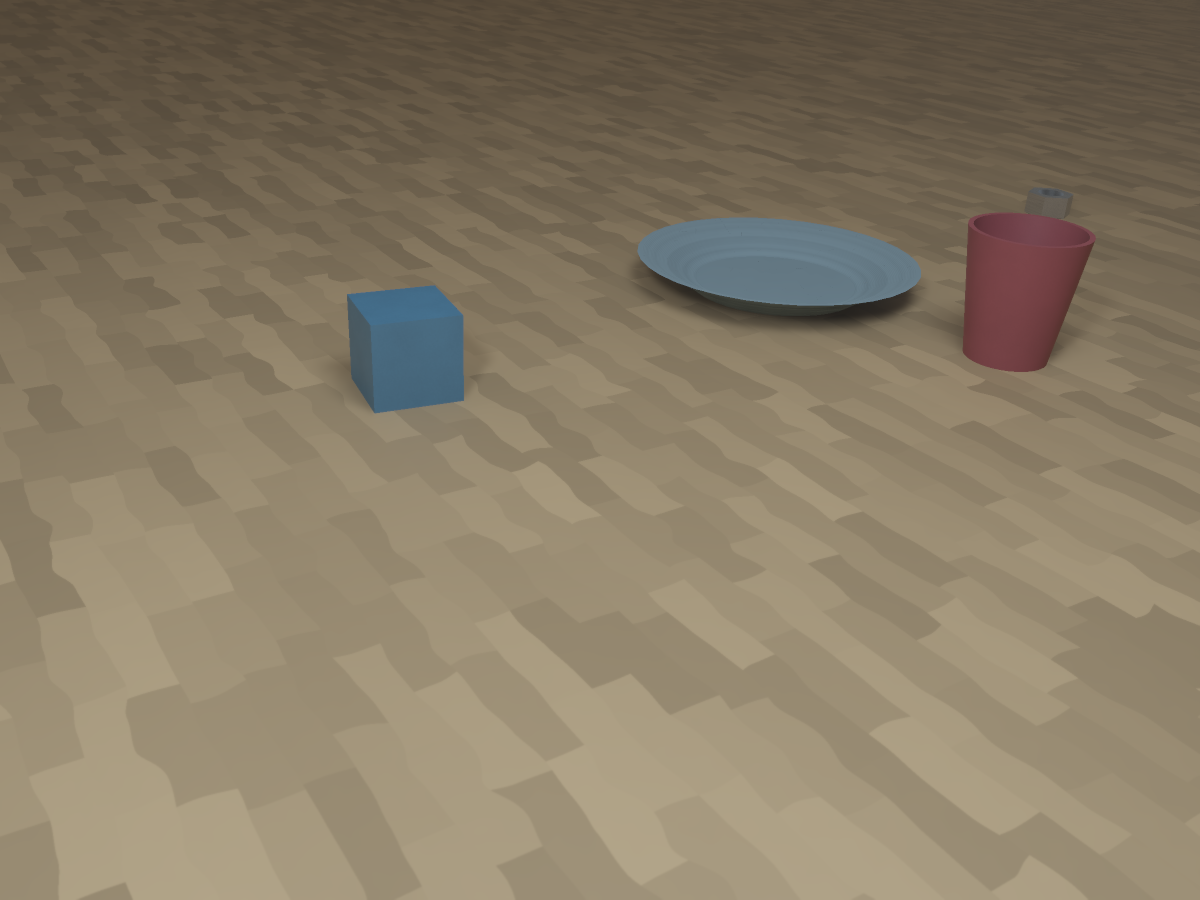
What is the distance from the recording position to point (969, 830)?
356 mm

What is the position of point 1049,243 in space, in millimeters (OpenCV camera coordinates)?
(259, -119, 691)

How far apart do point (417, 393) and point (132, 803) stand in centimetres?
28.4

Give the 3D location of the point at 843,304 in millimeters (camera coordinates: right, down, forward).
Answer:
(143, -86, 707)

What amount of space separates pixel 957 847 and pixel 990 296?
1.274ft

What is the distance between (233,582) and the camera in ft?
1.50

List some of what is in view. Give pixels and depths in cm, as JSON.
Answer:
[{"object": "plate", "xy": [778, 264], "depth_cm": 82.3}, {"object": "cube", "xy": [406, 348], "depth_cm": 58.6}]

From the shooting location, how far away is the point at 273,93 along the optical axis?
129.6 cm

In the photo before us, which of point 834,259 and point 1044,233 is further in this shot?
point 834,259

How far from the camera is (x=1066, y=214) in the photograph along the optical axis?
981 mm

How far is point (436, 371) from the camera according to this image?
1.961ft

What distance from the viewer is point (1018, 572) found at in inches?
19.17

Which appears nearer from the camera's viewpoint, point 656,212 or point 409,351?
point 409,351

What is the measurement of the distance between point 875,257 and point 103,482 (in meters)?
0.52

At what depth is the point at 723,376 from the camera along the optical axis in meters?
0.66

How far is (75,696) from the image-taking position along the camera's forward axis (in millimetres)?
393

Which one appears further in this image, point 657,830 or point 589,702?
point 589,702

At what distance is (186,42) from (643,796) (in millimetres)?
1476
